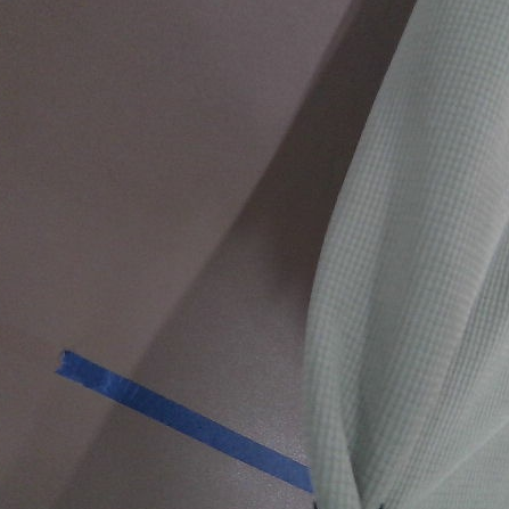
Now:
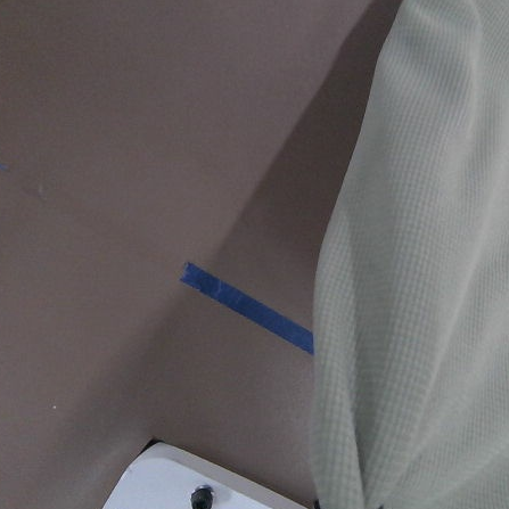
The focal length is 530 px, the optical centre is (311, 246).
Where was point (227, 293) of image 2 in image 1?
[118, 387]
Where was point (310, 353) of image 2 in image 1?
[226, 455]
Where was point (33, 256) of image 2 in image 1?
out of view
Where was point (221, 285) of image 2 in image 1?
[110, 377]
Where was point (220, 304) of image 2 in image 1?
[109, 401]
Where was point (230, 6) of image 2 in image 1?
[114, 26]
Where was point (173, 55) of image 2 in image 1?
[38, 88]
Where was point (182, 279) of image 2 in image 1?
[59, 372]
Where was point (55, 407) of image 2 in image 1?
out of view
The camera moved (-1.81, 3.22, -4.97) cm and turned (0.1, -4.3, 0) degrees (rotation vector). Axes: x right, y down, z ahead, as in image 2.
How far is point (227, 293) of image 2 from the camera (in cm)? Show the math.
Same point in image 1: (118, 387)
Lens distortion: small
Without the rotation = (118, 387) rotated by (-0.1, 4.3, 0) degrees = (162, 385)
Disparity in y = 385 − 293 = 92 px
Pixels from centre = 385 − 246 = 139 px
Depth = (focal length × move down − pixels from centre × move ahead) ÷ disparity = (530 × 3.22 − 139 × (-4.97)) ÷ 92 = (1706.6 − (-690.83)) ÷ 92 = 2397.43 ÷ 92 = 26.1 cm
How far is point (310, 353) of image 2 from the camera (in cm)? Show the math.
Same point in image 1: (226, 455)
Lens distortion: small
Without the rotation = (226, 455) rotated by (-0.1, 4.3, 0) degrees = (266, 454)
Disparity in y = 454 − 353 = 101 px
Pixels from centre = 454 − 246 = 208 px
Depth = (focal length × move down − pixels from centre × move ahead) ÷ disparity = (530 × 3.22 − 208 × (-4.97)) ÷ 101 = (1706.6 − (-1033.76)) ÷ 101 = 2740.36 ÷ 101 = 27.1 cm
